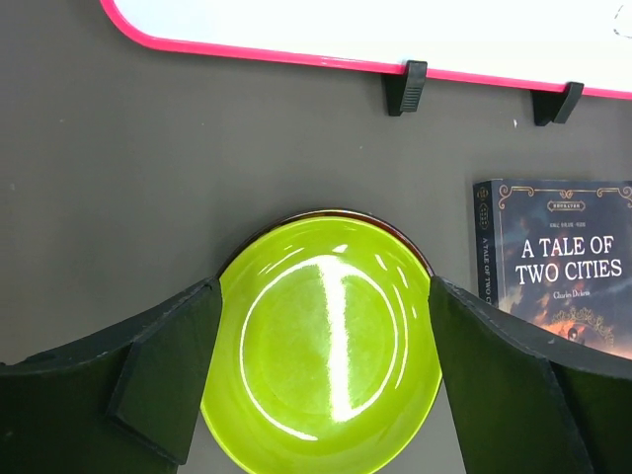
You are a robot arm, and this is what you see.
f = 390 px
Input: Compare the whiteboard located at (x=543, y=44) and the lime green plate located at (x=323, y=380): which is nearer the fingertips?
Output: the lime green plate
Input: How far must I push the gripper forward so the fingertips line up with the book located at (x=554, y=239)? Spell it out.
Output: eleven centimetres
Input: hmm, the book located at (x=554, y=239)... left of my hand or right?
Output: right
